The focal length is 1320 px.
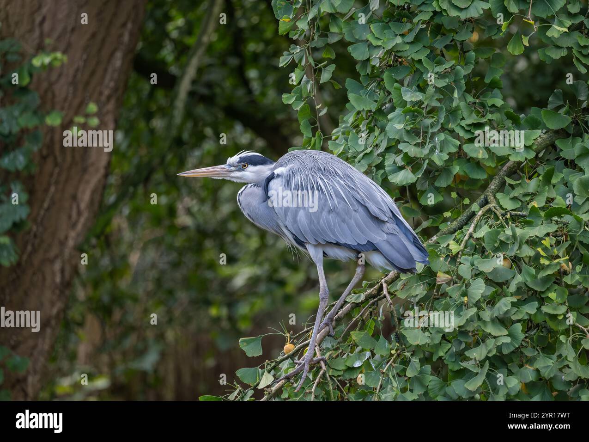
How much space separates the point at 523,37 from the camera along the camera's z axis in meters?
5.15

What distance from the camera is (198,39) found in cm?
962

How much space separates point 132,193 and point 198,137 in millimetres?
1895

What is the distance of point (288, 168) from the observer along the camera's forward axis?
19.5ft

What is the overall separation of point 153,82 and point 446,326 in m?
5.57

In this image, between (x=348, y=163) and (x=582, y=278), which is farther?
(x=348, y=163)

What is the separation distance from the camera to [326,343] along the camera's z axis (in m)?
5.20

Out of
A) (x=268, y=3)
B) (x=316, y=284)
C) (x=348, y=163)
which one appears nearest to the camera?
(x=348, y=163)

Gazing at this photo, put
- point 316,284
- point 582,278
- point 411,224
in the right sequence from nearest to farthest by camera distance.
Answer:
1. point 582,278
2. point 411,224
3. point 316,284

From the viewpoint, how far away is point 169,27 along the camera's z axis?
1208 cm

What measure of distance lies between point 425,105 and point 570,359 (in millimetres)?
1176

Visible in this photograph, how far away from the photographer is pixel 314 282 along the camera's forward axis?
1243 centimetres

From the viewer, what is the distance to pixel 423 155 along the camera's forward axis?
16.2ft

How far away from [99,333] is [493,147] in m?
10.7

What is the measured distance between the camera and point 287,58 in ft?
18.4

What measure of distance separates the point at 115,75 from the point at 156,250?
5.30 meters

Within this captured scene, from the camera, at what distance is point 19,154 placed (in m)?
7.90

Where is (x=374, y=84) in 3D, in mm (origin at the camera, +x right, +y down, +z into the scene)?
(333, -563, 5473)

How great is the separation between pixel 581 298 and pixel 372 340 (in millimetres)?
770

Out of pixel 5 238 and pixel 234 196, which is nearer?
pixel 5 238

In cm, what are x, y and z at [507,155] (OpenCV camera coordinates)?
(83, -26, 517)

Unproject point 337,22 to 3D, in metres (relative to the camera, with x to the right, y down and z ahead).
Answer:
(0.18, -0.82, 5.47)
